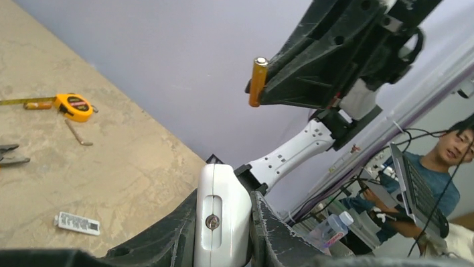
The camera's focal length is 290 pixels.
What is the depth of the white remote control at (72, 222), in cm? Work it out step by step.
Actual size ≈ 5.8 cm
Endpoints: (54, 218), (99, 228)
Size in pixels = √((99 - 54)² + (228 - 218)²) = 46 px
Distance = focal length × actual size / size in pixels = 290 × 5.8 / 46 = 36.6 cm
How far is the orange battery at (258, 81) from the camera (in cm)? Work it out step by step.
Actual size ≈ 3.9 cm
Endpoints: (254, 107), (262, 57)
Size in pixels = √((262 - 254)² + (107 - 57)²) = 51 px
Distance = focal length × actual size / size in pixels = 290 × 3.9 / 51 = 22.2 cm
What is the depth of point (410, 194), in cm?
62.5
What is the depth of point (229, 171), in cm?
11.1
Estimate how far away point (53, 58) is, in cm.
62.2
